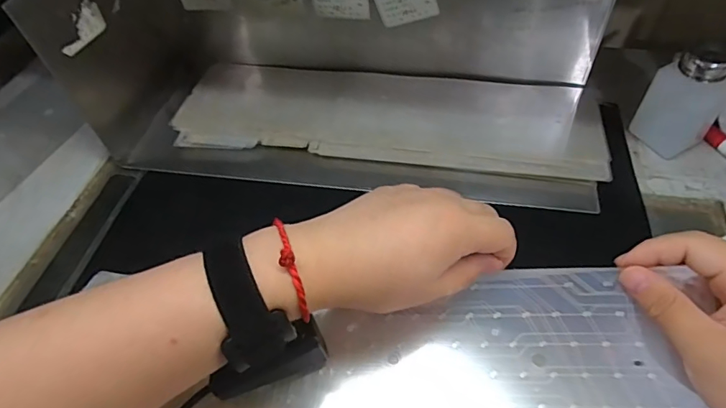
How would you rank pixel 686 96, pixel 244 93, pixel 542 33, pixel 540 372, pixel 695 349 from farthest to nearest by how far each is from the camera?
1. pixel 244 93
2. pixel 542 33
3. pixel 686 96
4. pixel 540 372
5. pixel 695 349

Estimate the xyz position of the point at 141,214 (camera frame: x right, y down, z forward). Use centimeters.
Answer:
(-20.7, 1.0, 45.4)

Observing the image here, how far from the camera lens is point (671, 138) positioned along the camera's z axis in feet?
1.437

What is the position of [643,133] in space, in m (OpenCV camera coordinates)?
(0.285, -0.072, 0.454)

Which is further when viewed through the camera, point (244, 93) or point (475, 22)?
point (244, 93)

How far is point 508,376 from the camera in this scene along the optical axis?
0.296 meters

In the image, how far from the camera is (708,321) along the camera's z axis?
23.3cm

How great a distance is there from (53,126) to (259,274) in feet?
1.505

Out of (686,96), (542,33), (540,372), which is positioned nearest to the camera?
(540,372)

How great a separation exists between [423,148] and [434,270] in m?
0.221

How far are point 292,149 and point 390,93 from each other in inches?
5.17

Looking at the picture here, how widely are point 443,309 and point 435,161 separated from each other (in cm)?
17.5

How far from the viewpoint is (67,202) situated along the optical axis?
1.546 feet

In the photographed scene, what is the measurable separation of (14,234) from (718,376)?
21.68 inches

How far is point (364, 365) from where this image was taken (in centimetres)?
31.4

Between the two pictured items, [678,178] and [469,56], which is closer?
[678,178]

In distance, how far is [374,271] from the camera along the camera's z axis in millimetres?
258

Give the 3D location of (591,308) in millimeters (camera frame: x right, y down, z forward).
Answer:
(145, 66, 285)

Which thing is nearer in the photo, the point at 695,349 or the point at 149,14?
the point at 695,349

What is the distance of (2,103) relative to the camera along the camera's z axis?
58.7 cm

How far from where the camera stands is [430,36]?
19.65 inches

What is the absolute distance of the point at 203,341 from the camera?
234 mm

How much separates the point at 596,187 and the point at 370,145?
0.221 metres
